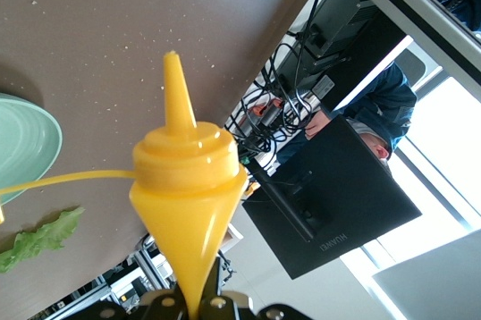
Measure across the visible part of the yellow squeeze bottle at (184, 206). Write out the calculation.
Actual size ≈ 3.5 cm
Endpoints: (129, 192), (230, 219)
Size in pixels = √((230 - 129)² + (219 - 192)²) = 105 px
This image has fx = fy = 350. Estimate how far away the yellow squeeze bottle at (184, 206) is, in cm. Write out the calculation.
Depth = focal length × actual size / size in pixels = 350 × 3.5 / 105 = 11.7 cm
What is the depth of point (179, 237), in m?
0.115
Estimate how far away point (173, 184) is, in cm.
11.1
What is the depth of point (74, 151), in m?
0.460
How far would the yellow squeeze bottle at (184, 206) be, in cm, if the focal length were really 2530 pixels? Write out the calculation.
Depth = focal length × actual size / size in pixels = 2530 × 3.5 / 105 = 84.3 cm
